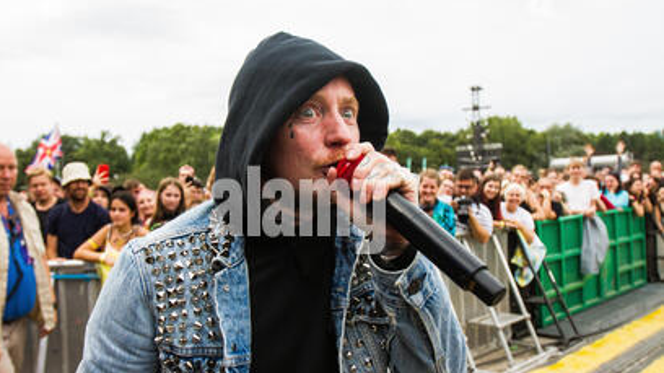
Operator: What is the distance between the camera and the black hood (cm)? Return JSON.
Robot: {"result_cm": 98.9}
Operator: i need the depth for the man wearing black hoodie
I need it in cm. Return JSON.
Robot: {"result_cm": 104.1}
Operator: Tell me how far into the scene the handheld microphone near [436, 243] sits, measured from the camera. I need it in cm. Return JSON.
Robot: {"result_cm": 90.9}
